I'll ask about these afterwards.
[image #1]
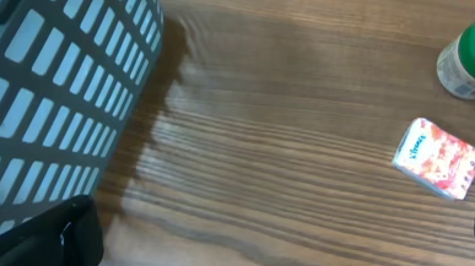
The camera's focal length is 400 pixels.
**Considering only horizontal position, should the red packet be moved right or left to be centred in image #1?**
left

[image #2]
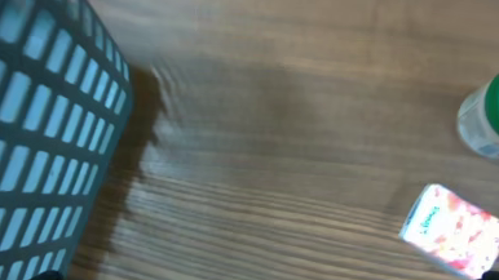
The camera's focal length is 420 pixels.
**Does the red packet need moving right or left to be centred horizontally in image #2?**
left

